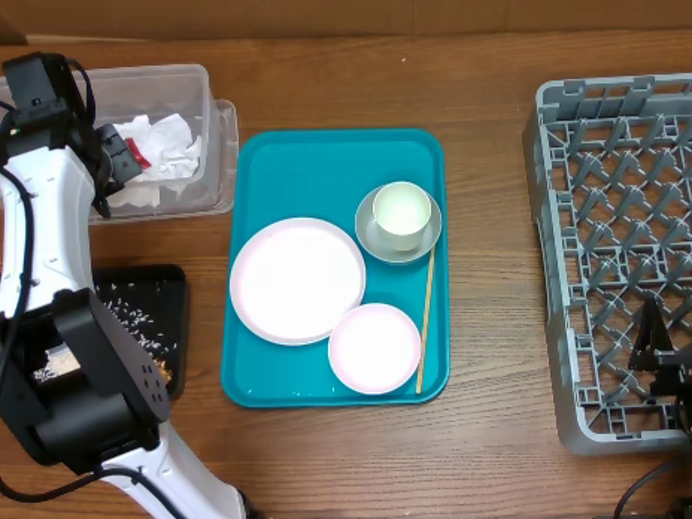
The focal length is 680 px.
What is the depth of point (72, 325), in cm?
45.8
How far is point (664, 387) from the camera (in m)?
0.699
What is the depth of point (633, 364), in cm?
73.0
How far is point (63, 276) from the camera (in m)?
0.483
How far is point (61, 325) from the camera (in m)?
0.457
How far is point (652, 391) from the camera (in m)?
0.726
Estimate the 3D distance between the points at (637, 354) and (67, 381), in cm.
54.5
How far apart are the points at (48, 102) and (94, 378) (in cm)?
31.5
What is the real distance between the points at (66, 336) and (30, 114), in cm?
29.6
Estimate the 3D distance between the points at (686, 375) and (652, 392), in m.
0.057
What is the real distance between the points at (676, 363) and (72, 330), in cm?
53.9
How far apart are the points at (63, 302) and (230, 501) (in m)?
0.297
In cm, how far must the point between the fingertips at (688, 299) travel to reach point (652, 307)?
5.4
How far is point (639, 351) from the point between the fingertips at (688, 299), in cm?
8.2
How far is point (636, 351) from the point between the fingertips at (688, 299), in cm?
8.4
